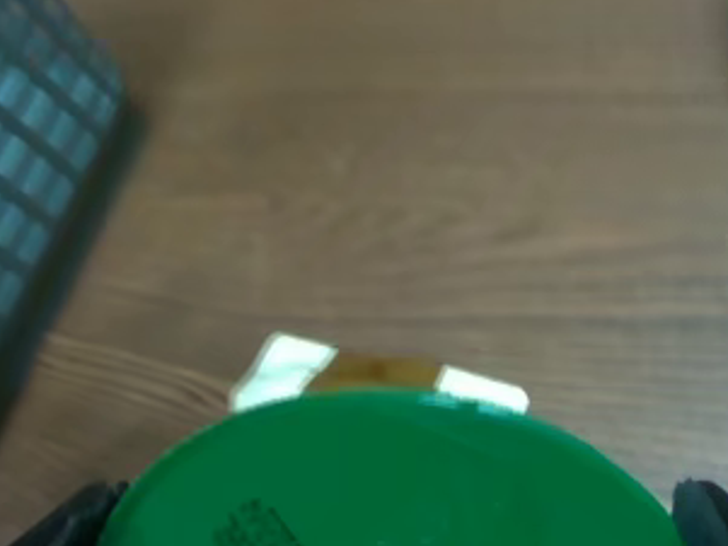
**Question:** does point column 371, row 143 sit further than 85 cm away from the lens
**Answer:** No.

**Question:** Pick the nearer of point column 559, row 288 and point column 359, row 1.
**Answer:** The nearer one is point column 559, row 288.

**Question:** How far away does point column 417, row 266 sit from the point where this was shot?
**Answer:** About 44.1 cm from the camera.

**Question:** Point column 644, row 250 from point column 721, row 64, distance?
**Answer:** They're about 11.9 cm apart.

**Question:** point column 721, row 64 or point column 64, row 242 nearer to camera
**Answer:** Point column 721, row 64, by the look of it.

